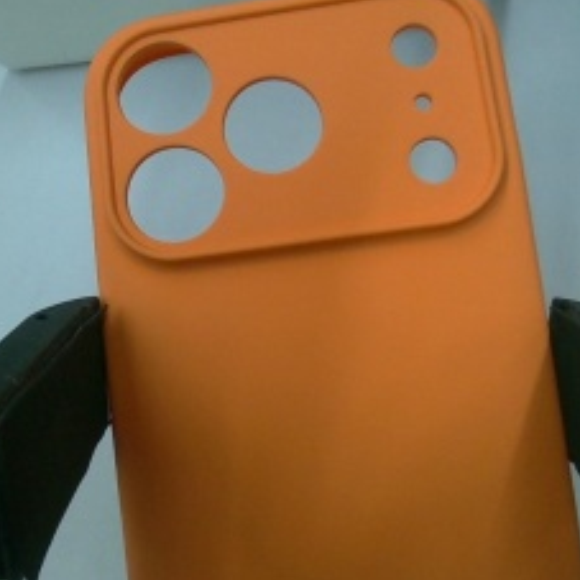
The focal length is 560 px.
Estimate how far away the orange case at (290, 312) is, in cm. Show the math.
Actual size ≈ 6.7 cm
Edge pixels: (108, 332), (540, 286)
Size in the image = √((540 − 108)² + (332 − 286)²) = 434 px
Distance from the camera = focal length × actual size ÷ size in the image = 560 × 6.7 ÷ 434 = 8.6 cm
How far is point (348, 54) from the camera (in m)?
0.088
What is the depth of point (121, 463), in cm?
8.7
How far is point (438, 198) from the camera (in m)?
0.084
